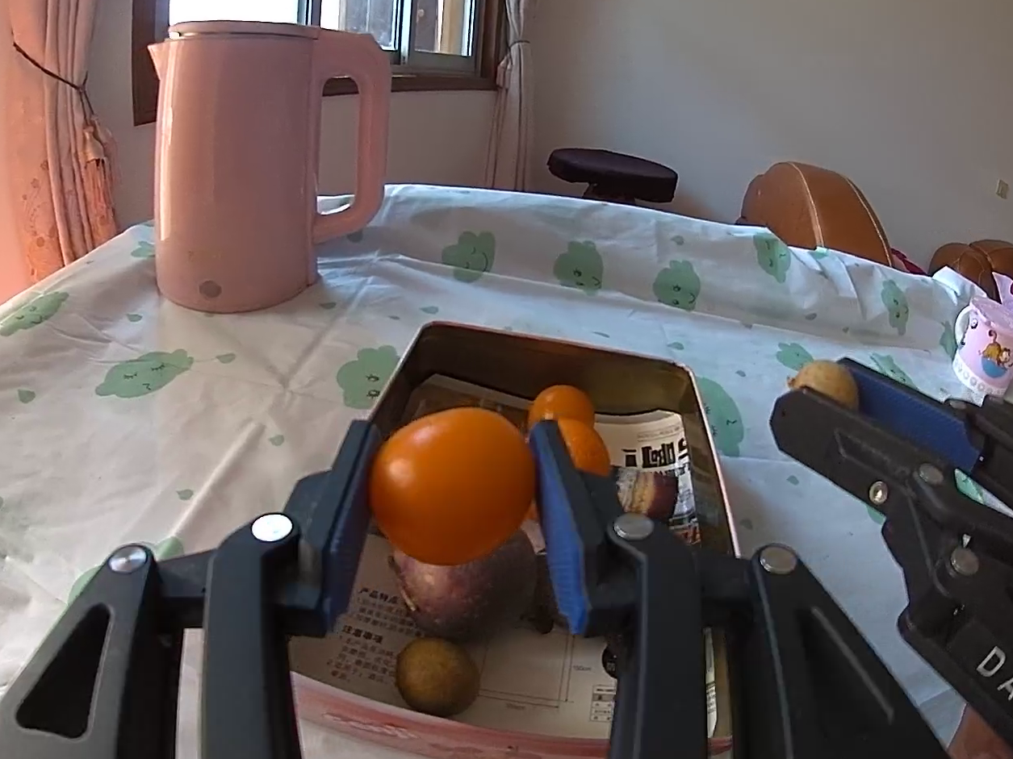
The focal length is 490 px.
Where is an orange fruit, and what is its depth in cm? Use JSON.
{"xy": [451, 483], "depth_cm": 9.5}
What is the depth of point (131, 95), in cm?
79.2
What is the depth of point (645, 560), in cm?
6.8
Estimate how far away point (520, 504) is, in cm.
9.9
